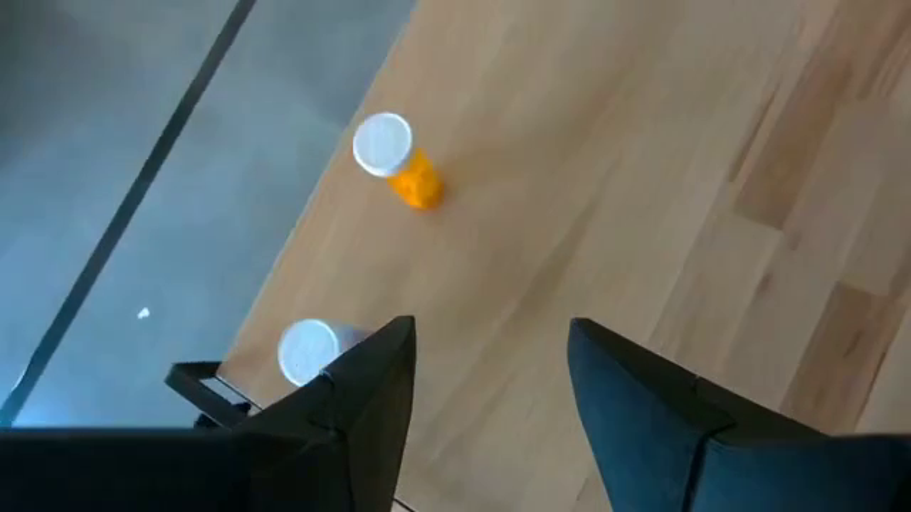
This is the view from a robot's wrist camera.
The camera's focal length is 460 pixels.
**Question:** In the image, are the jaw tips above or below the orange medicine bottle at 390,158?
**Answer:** below

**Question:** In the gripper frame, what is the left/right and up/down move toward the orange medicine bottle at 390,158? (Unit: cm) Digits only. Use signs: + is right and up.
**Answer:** -3.9, 2.9

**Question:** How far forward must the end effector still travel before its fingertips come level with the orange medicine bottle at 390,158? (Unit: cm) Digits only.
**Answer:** 9.9

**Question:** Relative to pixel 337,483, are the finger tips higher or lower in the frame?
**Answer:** higher

